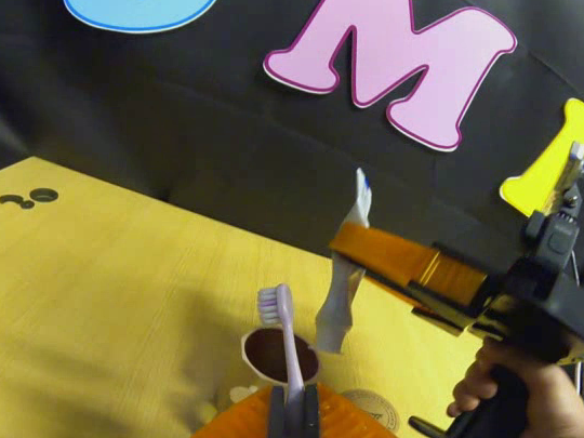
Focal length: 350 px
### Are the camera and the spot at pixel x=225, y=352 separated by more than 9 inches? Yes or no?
Yes

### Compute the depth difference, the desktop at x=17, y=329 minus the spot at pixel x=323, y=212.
-13 inches

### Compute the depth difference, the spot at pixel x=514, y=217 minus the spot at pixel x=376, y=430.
20 inches

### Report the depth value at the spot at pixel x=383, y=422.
13 inches

